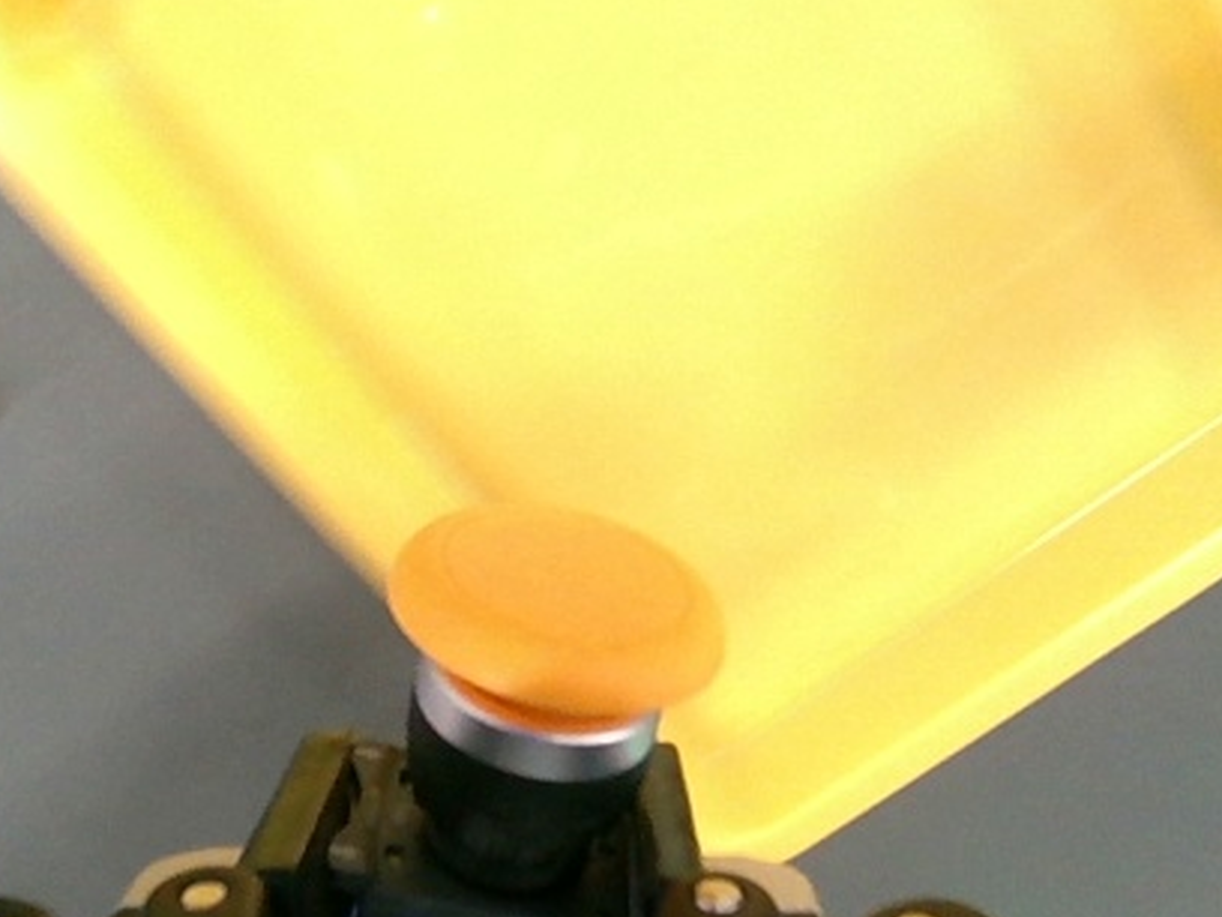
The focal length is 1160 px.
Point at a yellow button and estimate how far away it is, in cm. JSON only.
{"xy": [549, 609], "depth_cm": 13.4}
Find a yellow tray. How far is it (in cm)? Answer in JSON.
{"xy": [762, 124], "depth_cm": 30.2}
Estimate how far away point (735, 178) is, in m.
0.306
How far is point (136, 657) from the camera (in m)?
0.344
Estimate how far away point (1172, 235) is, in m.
0.321
